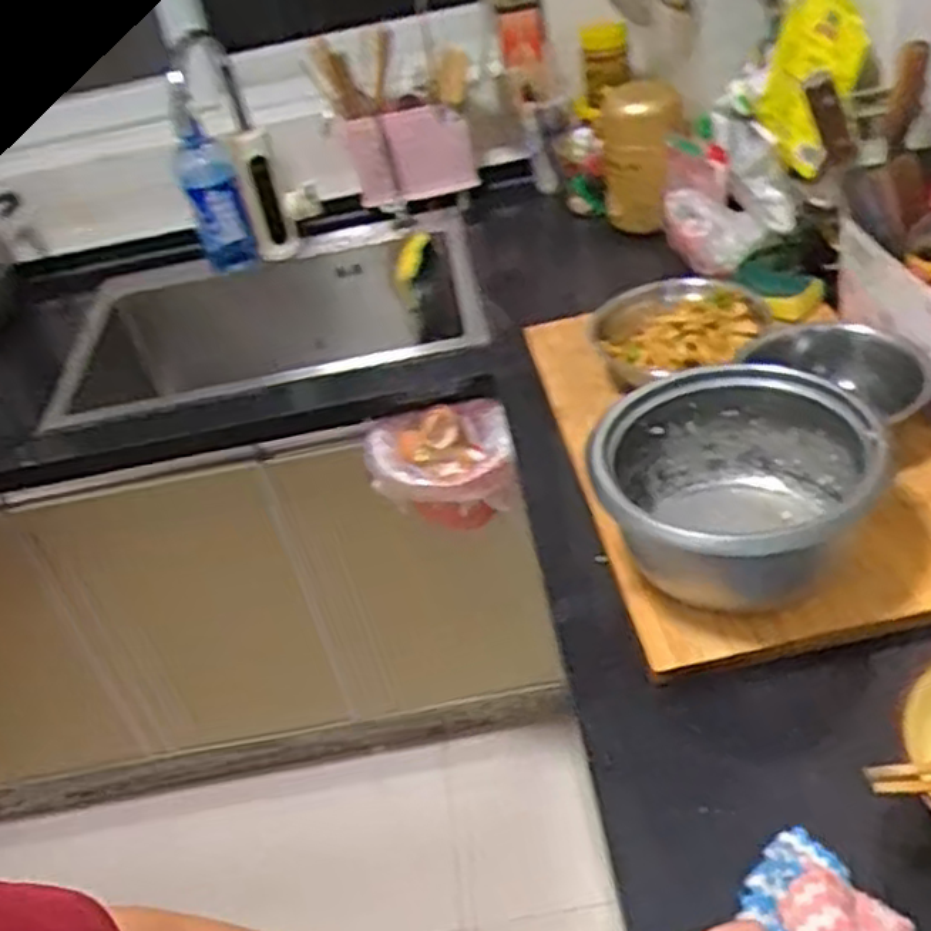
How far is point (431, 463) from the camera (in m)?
1.129
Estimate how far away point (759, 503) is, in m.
0.748
